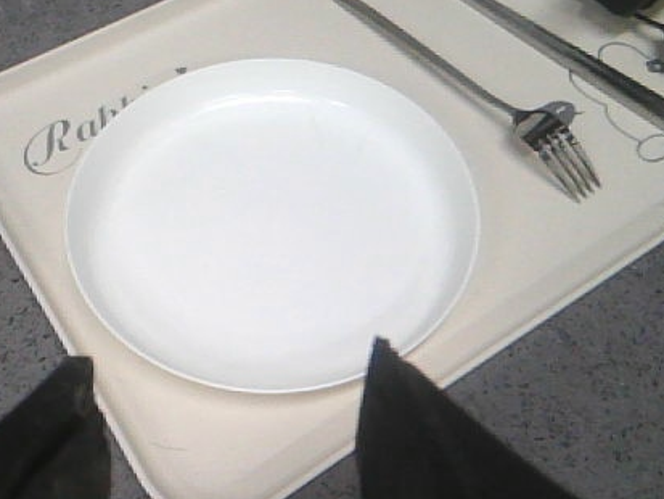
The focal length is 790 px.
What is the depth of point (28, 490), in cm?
8.4
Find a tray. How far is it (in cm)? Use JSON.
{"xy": [214, 453], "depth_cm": 30.7}
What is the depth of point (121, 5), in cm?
46.9
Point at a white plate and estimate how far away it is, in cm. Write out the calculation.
Location: (272, 214)
Edges: (66, 226), (478, 226)
Apparent size = 478 − 66 = 412 px
Actual size ≈ 18.2 cm
Distance = focal length × actual size ÷ apparent size = 790 × 18.2 ÷ 412 = 34.9 cm
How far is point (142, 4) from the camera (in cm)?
46.9
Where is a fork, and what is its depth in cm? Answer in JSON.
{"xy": [544, 129], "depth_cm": 37.7}
